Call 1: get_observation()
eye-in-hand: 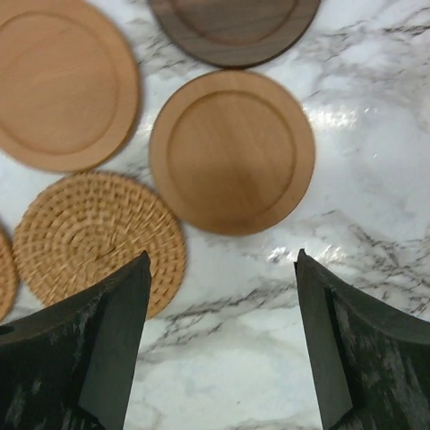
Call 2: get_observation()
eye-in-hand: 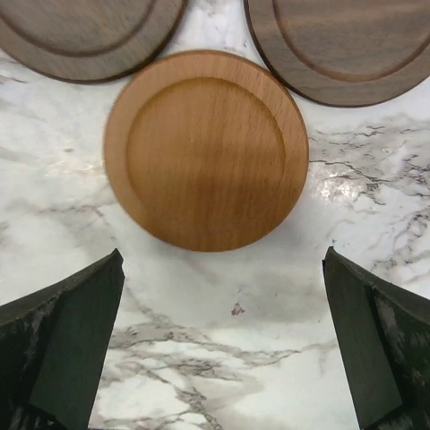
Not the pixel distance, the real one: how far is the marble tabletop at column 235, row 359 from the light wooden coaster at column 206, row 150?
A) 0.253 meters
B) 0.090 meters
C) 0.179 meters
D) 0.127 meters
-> D
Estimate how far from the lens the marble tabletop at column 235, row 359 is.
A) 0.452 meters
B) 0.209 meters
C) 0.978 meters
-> B
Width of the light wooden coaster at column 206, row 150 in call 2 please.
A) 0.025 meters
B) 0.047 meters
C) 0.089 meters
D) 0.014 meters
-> C
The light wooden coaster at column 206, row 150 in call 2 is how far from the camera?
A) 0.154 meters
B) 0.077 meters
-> A
